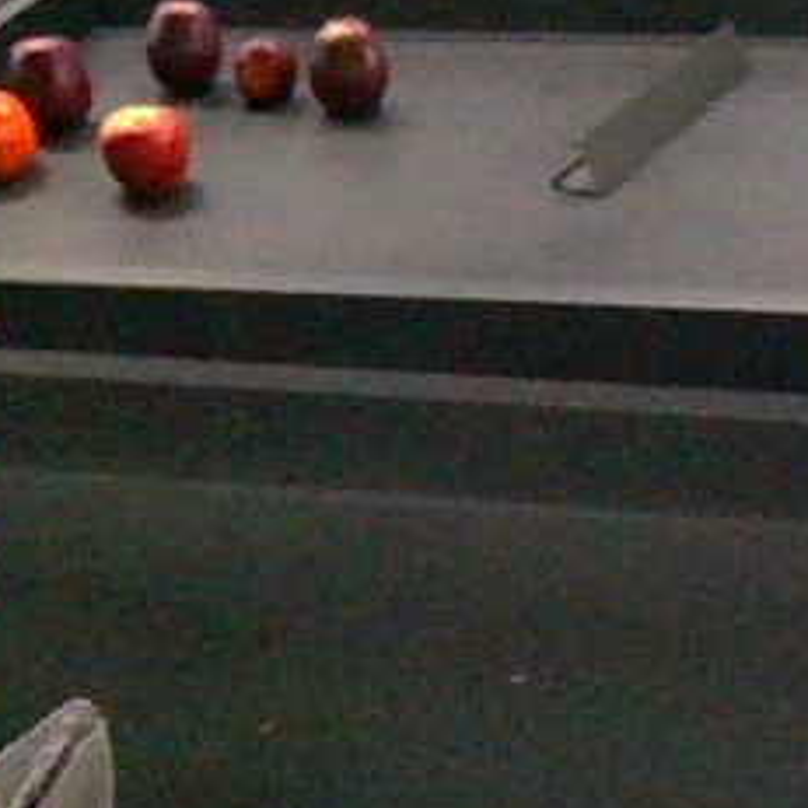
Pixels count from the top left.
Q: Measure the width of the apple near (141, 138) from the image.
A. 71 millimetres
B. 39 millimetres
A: A
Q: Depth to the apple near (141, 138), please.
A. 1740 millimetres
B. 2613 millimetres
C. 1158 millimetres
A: C
